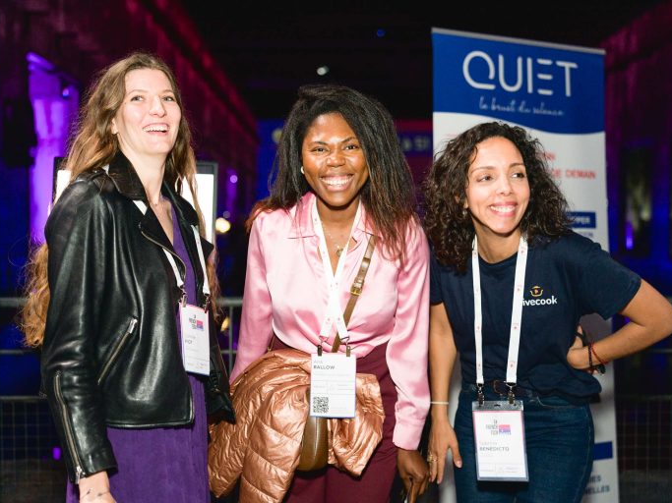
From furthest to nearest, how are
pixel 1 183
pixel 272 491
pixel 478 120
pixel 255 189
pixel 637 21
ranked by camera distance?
pixel 255 189
pixel 637 21
pixel 1 183
pixel 478 120
pixel 272 491

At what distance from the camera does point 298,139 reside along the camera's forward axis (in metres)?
2.37

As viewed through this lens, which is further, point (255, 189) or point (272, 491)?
point (255, 189)

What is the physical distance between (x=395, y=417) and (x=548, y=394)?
1.60 ft

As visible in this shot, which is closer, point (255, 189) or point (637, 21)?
point (637, 21)

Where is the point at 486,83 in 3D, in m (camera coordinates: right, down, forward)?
(0.77, -0.86, 3.64)

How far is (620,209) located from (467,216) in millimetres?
12323

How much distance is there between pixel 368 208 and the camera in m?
2.32

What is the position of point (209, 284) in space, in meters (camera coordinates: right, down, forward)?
(-0.37, 0.10, 2.08)

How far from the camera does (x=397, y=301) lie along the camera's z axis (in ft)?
7.41

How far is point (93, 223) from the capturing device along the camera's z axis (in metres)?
1.65

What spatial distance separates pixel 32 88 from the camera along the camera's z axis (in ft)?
22.6

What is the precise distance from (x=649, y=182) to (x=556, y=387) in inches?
464

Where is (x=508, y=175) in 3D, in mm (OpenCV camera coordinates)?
(546, -242, 2264)

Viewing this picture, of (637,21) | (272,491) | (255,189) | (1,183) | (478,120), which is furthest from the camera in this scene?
(255,189)

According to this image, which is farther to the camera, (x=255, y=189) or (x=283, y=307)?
(x=255, y=189)

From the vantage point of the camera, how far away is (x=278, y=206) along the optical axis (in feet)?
7.77

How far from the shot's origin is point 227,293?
12704 mm

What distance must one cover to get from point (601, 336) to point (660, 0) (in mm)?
8379

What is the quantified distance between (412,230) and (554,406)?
705 mm

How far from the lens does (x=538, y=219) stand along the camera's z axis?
228 cm

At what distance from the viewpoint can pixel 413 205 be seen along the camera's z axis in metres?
2.37

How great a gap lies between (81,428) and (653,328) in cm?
168
